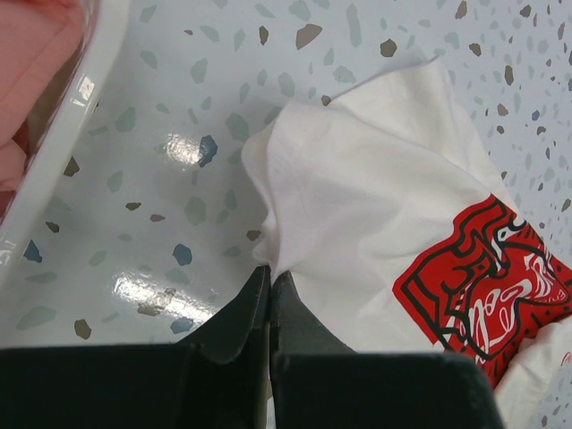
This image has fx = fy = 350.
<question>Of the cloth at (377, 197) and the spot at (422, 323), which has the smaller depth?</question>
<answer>The cloth at (377, 197)</answer>
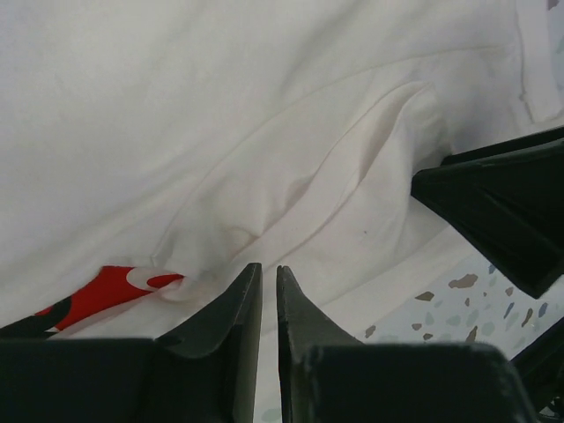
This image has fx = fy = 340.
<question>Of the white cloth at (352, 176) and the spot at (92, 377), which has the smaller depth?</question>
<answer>The spot at (92, 377)</answer>
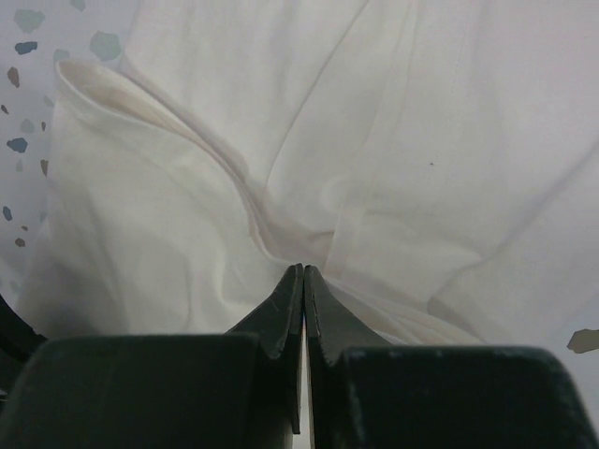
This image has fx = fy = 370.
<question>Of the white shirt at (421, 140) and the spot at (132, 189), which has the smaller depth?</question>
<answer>The white shirt at (421, 140)</answer>
